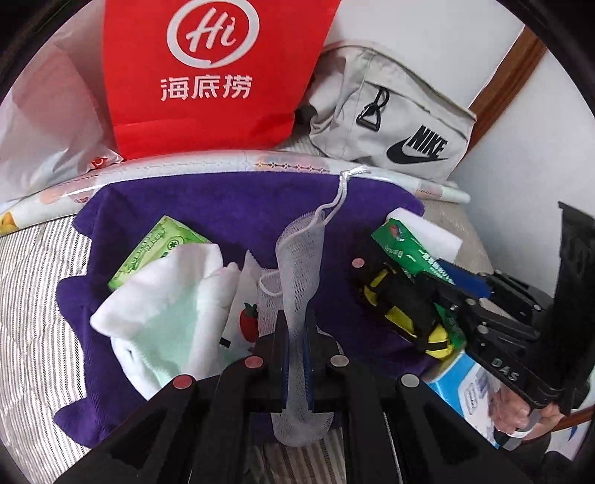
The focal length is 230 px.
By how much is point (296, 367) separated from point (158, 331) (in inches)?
2.89

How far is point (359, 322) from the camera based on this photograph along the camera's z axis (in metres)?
0.18

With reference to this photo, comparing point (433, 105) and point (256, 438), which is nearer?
point (256, 438)

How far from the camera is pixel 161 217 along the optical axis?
0.17m

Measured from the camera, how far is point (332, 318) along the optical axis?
0.597ft

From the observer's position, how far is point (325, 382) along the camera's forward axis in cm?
7.1

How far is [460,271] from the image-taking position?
152 millimetres

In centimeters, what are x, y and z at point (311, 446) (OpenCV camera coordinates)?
(1.3, 14.6, 13.3)

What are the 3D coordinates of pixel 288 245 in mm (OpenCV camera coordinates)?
(-3, -6, 103)

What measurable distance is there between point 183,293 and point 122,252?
0.295ft

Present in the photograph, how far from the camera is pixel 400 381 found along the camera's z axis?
65 mm

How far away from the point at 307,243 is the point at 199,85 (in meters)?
0.20

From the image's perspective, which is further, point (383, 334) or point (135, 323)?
point (383, 334)

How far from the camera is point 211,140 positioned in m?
0.23

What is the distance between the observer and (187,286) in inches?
4.27

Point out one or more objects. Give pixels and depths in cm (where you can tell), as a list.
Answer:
- purple towel [223, 209]: 19.8 cm
- light green tissue pack [156, 246]: 14.5 cm
- strawberry-print sachet [247, 320]: 12.4 cm
- white mesh drawstring pouch [299, 268]

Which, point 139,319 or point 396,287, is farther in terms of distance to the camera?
point 396,287

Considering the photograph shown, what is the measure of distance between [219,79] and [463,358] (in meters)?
0.34
